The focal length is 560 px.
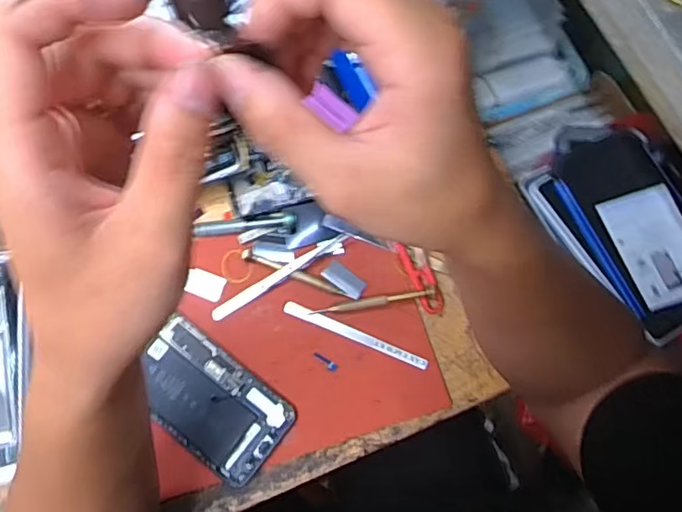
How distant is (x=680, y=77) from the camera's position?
1.031 ft

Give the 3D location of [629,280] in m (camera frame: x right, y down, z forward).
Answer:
(0.245, 0.021, 0.479)

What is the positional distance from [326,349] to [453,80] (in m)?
0.321

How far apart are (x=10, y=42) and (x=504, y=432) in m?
0.631

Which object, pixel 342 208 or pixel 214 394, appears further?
pixel 214 394

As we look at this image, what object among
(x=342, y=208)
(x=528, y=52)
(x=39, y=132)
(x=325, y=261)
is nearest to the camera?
(x=39, y=132)

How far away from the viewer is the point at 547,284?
33.2 centimetres

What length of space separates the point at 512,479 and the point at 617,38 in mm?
471

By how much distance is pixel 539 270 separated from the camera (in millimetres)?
331

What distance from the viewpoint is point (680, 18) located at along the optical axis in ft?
1.037

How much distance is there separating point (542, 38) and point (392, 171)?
1.908 feet

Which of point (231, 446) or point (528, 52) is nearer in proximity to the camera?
point (231, 446)

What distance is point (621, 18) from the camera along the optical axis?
1.105 feet

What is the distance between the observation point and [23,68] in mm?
168

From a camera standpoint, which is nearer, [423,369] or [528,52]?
[423,369]

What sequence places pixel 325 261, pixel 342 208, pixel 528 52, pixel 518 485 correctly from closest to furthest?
pixel 342 208 → pixel 325 261 → pixel 518 485 → pixel 528 52

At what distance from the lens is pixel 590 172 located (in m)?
0.528

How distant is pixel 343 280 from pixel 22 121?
1.106 ft

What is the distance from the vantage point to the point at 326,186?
206 millimetres

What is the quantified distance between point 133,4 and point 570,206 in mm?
433

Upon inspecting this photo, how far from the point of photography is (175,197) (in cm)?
18.9

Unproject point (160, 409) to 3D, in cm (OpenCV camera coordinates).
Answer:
(-14.5, 12.3, 44.9)

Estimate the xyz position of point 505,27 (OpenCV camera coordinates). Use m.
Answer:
(0.192, -0.267, 0.658)
